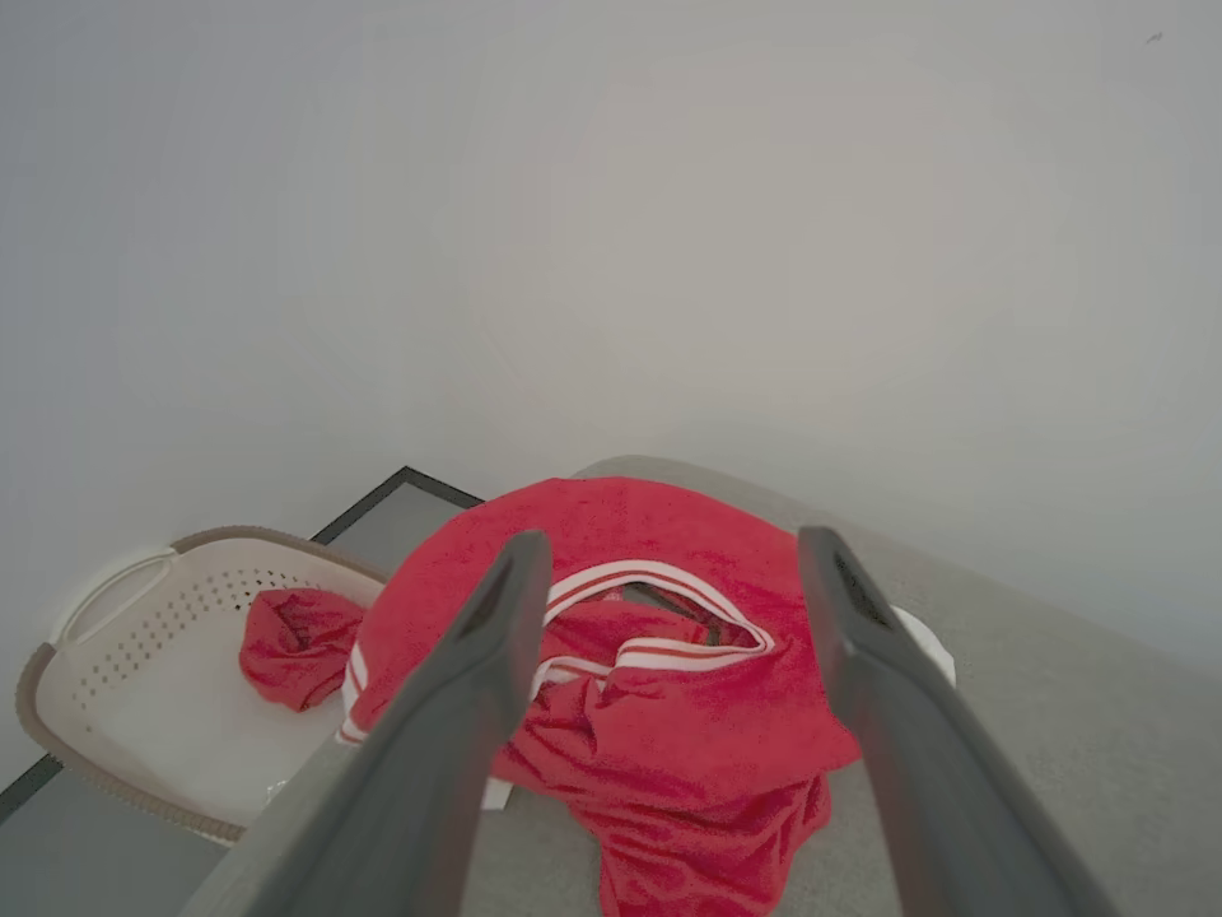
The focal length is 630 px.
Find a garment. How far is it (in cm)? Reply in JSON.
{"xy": [301, 619], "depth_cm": 59.8}
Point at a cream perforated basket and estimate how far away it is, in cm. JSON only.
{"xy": [143, 708], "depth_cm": 56.7}
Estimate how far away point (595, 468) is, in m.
0.51
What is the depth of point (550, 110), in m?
0.53
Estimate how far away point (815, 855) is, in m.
0.29
